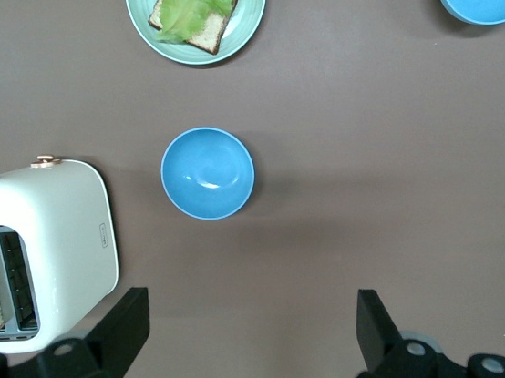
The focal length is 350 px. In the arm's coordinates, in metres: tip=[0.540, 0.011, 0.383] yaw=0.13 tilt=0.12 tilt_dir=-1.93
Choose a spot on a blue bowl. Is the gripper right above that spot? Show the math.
Blue bowl: pixel (206, 164)
Going straight down, the gripper lands at: (284, 154)
Gap right in the image ≈ -0.120 m
Gap up in the image ≈ -0.012 m
Image right, in the arm's axes = (cos(yaw), sin(yaw)) = (cos(0.13), sin(0.13)) = (0.992, 0.130)
Image up, in the arm's axes = (-sin(yaw), cos(yaw)) = (-0.130, 0.992)
Move = gap right × image right + gap up × image up = -0.120 × (0.992, 0.130) + (-0.012) × (-0.130, 0.992) = (-0.117, -0.028) m
Goal = tip + move = (0.540, 0.011) + (-0.117, -0.028) = (0.423, -0.017) m
Length of the move = √((-0.117)² + (-0.028)²) = 0.120 m
Lined up (within 0.02 m)? 0.120 ≥ 0.02, so no
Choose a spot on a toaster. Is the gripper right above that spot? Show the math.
Toaster: pixel (48, 232)
Going straight down, the gripper lands at: (284, 154)
Gap right in the image ≈ -0.278 m
Gap up in the image ≈ -0.066 m
Image right, in the arm's axes = (cos(yaw), sin(yaw)) = (cos(0.13), sin(0.13)) = (0.992, 0.130)
Image up, in the arm's axes = (-sin(yaw), cos(yaw)) = (-0.130, 0.992)
Move = gap right × image right + gap up × image up = -0.278 × (0.992, 0.130) + (-0.066) × (-0.130, 0.992) = (-0.267, -0.102) m
Goal = tip + move = (0.540, 0.011) + (-0.267, -0.102) = (0.273, -0.091) m
Length of the move = √((-0.267)² + (-0.102)²) = 0.286 m
Lined up (within 0.02 m)? 0.286 ≥ 0.02, so no
